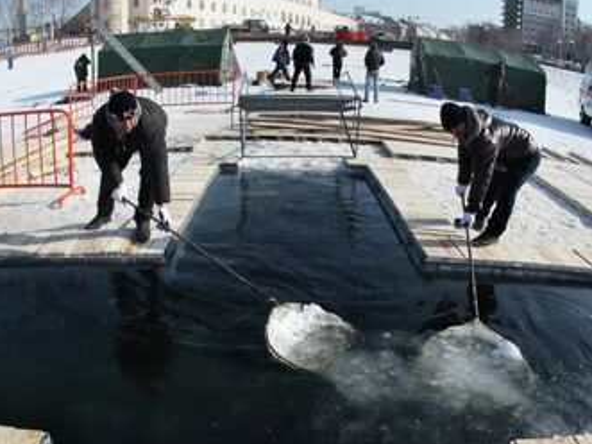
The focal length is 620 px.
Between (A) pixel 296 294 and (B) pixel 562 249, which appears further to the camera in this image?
(B) pixel 562 249

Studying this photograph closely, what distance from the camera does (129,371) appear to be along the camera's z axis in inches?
175

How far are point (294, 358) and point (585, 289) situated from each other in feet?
11.7

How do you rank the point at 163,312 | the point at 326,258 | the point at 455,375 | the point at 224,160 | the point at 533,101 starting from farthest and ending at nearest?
the point at 533,101
the point at 224,160
the point at 326,258
the point at 163,312
the point at 455,375

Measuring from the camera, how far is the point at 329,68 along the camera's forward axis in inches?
1171

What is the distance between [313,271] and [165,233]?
6.02 feet

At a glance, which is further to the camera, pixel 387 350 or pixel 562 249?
pixel 562 249

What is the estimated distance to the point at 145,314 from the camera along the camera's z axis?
532cm

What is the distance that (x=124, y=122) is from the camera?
6065 millimetres

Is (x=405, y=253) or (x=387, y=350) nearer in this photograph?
(x=387, y=350)

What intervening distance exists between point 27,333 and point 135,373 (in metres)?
1.18

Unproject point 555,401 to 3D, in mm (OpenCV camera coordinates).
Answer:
(1831, 1273, 4309)

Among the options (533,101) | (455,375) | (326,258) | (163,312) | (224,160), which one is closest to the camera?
(455,375)

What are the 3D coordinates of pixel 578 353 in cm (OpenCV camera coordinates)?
(231, 108, 502)

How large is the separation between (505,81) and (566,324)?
1840cm

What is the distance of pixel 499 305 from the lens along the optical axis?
5853 millimetres

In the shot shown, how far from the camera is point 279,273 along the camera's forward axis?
20.3ft

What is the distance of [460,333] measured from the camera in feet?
16.6

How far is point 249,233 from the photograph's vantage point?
7372 mm

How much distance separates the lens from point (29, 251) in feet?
21.1

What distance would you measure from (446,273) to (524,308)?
3.06ft

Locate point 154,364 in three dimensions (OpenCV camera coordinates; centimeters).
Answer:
(-106, 107, 454)

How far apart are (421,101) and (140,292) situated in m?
16.8
